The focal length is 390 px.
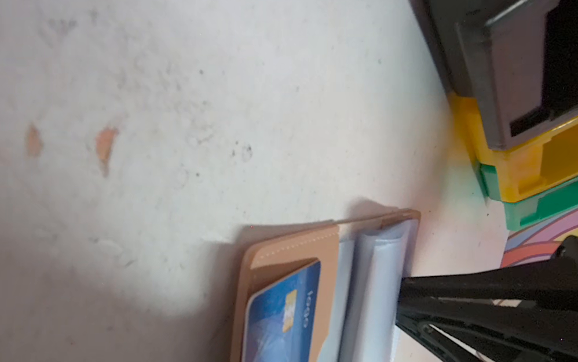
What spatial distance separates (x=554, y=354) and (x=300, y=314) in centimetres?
12.1

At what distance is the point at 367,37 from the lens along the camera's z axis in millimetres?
137

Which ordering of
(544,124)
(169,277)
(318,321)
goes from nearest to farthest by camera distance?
1. (169,277)
2. (318,321)
3. (544,124)

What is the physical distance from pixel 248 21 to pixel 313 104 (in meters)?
0.034

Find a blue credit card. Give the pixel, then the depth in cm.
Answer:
(280, 345), 11.0 cm

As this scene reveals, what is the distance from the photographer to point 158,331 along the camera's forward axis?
84 millimetres

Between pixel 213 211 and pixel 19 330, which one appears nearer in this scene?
pixel 19 330

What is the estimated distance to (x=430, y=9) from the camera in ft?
0.568

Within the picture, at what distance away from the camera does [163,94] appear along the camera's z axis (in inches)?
2.84

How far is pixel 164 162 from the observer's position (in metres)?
0.075

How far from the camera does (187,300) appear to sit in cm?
8.9

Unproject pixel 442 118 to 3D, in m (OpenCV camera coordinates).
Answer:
(0.085, -0.032, 0.241)

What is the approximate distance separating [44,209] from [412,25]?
6.10 inches

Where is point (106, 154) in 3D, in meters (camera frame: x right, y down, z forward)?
(-0.032, -0.004, 0.065)

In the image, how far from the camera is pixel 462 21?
0.142m

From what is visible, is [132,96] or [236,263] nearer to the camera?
[132,96]

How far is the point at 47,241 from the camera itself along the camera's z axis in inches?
2.32

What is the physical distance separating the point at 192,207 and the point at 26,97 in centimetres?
3.9
